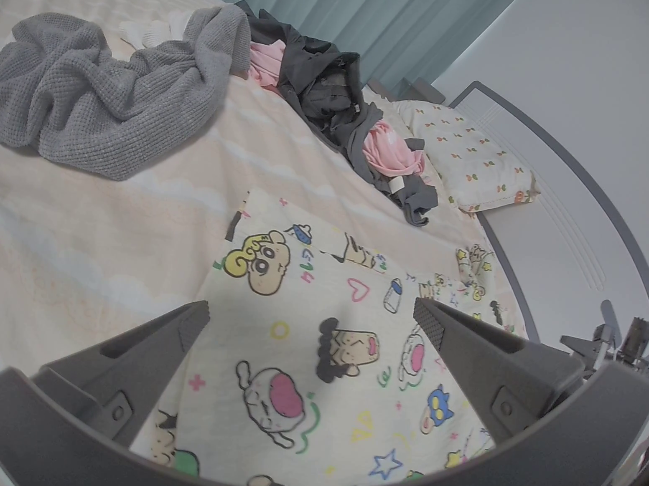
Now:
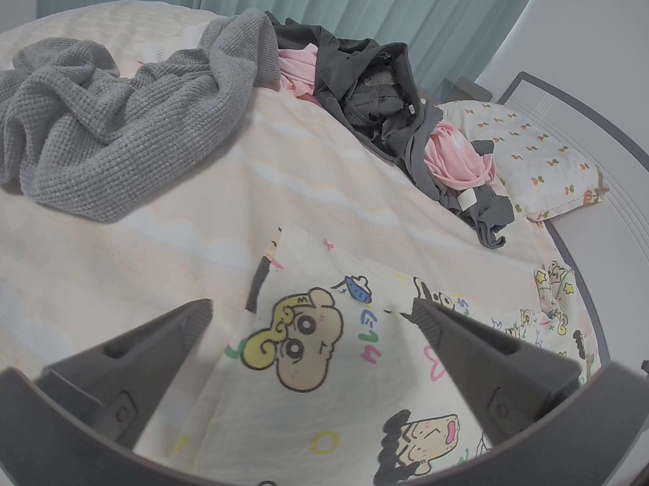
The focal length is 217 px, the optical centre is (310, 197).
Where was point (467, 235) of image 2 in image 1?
[393, 212]
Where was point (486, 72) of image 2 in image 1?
[443, 77]
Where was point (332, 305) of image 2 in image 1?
[283, 243]
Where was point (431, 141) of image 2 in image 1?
[369, 135]
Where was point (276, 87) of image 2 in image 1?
[245, 76]
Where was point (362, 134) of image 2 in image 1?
[314, 124]
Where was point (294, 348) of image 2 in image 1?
[261, 265]
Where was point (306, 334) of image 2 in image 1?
[269, 258]
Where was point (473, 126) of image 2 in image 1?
[420, 125]
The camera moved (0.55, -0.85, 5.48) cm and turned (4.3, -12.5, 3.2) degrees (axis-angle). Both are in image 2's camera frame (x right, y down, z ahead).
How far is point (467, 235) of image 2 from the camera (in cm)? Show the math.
In image 1: (393, 212)
Lens distortion: too large to triangulate
Depth by eye ≈ 21.7 cm
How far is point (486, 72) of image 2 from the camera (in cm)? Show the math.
In image 1: (443, 77)
Lens distortion: too large to triangulate
Depth by eye ≈ 96.5 cm
